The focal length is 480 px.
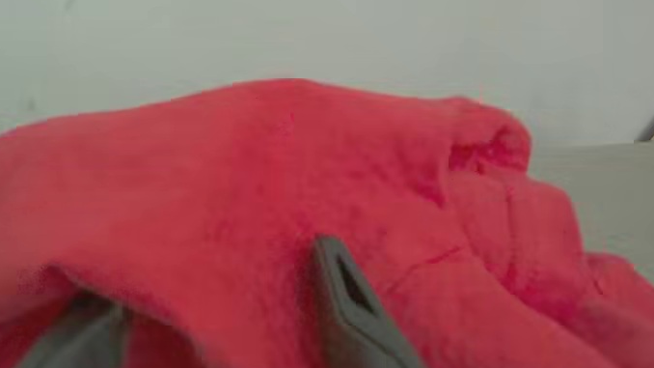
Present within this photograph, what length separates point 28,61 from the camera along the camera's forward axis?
0.328 meters

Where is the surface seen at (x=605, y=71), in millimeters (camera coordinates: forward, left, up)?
(801, -411, 167)

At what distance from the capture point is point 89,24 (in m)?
0.339

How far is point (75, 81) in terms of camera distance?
358 mm

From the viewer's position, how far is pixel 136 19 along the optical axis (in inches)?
14.12

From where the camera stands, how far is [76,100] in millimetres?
368

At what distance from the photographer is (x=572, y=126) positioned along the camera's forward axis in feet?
2.843

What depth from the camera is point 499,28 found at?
60.2 centimetres

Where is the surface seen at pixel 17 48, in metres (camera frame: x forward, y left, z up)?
(0.318, 0.229, 0.103)

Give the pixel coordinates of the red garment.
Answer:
[290,188]

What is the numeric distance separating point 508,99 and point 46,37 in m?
0.590

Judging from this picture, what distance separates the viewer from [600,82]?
0.816 meters

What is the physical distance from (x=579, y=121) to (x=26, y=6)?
0.837m
